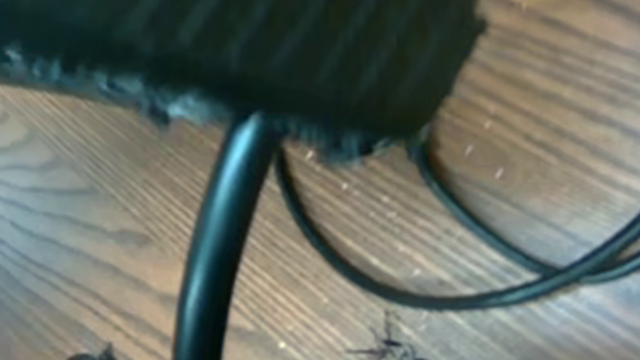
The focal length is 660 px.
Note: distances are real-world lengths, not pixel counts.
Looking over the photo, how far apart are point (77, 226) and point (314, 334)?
0.144m

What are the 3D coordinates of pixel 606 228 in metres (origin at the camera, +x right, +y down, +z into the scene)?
(0.084, 0.014, 0.200)

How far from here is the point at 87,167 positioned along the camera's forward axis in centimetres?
31.9

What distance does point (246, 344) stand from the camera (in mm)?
257

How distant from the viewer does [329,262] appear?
24.4cm

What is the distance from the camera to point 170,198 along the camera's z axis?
28.9cm

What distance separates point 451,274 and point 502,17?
0.289 ft

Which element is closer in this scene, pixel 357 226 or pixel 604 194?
pixel 604 194

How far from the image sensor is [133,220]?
0.298m

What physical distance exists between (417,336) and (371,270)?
27 millimetres

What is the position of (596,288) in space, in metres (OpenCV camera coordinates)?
(0.080, 0.031, 0.199)

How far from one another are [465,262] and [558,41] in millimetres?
77

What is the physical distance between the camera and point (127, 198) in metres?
0.302

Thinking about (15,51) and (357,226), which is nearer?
(15,51)

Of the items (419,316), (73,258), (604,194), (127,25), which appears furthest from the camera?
(73,258)

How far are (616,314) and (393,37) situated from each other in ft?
0.547

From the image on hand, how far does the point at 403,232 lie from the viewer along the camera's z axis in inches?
9.11

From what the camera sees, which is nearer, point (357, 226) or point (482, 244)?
point (482, 244)

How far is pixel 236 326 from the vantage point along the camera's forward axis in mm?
261

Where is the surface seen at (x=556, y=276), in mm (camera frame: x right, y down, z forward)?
(70, 29, 203)

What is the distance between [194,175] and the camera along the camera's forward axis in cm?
28.3

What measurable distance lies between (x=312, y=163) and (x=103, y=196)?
0.387 ft

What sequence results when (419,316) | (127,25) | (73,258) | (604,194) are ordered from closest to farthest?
(127,25), (604,194), (419,316), (73,258)
